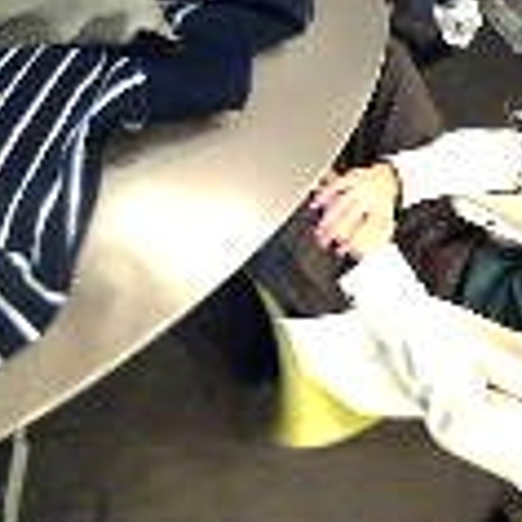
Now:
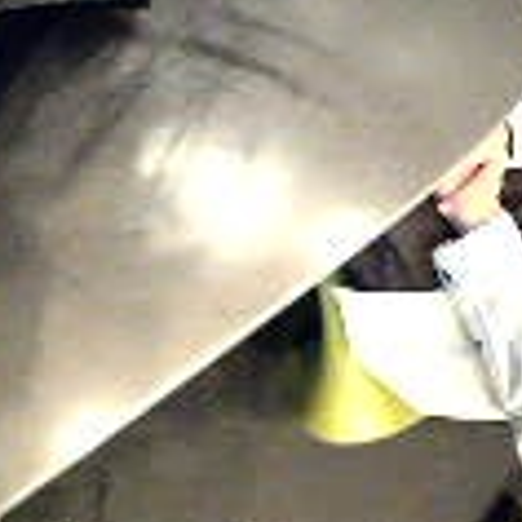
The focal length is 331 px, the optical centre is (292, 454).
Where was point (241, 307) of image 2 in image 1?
[165, 317]
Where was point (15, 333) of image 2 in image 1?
[77, 326]
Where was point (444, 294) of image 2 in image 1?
[355, 312]
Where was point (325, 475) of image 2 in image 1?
[312, 496]
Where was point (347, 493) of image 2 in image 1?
[333, 512]
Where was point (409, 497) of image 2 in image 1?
[396, 516]
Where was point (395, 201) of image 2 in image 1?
[235, 262]
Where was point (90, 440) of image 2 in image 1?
[103, 372]
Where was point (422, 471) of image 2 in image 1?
[406, 490]
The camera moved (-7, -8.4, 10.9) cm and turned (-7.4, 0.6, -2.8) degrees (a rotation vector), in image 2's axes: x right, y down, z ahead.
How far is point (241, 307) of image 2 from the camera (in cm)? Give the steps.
Same point in image 1: (165, 317)
Lens distortion: too large to triangulate
Estimated depth ≈ 9.0 cm
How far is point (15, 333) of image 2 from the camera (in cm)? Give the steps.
Same point in image 1: (77, 326)
Lens distortion: too large to triangulate
Estimated depth ≈ 6.4 cm
